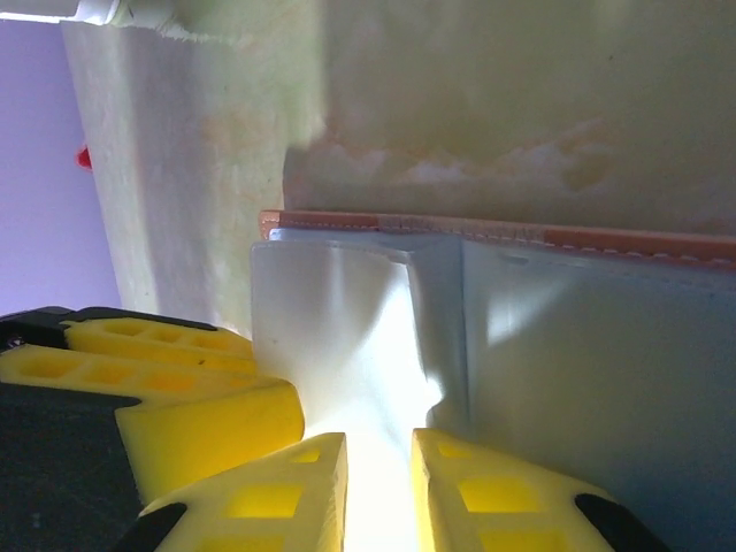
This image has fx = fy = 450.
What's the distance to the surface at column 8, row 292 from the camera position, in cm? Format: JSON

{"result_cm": 53.4}

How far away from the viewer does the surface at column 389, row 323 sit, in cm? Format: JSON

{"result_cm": 9.0}

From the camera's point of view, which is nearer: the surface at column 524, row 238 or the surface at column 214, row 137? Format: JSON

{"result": "surface at column 524, row 238"}

